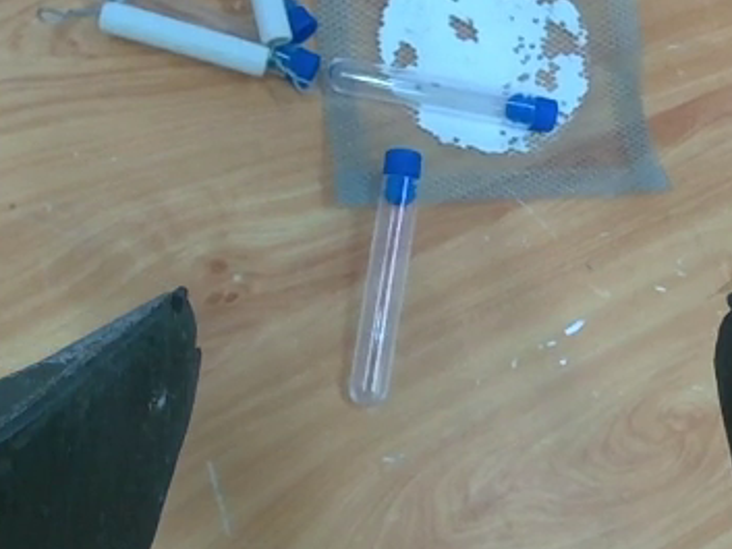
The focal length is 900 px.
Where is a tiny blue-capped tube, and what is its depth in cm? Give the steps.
Position in the image: (392, 243)
Edge pixels: (366, 404), (406, 150)
Apparent span = √((406 - 366)² + (404 - 150)²) = 257 px
Physical span ≈ 8.4 cm
Depth = focal length · physical span / apparent span = 900 · 8.4 / 257 = 29.4 cm
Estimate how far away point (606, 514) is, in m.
0.303
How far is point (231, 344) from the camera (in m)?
0.288
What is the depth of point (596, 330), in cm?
32.3
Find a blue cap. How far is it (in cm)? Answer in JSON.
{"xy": [531, 110], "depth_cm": 32.9}
